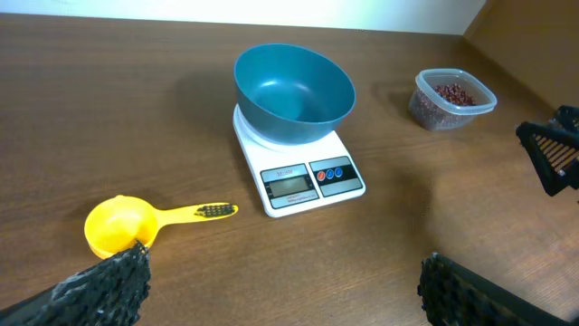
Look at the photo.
how far do the fingers have to go forward to get to the yellow scoop near (125, 221)
Roughly is fine.
about 0.18 meters

teleop check: sideways distance from claw to the yellow scoop near (125, 221)? Roughly is fine.
0.18 meters left

How far left/right must the TCP travel to sit in line with the scale near (306, 175)? Roughly is fine.
0.02 meters right

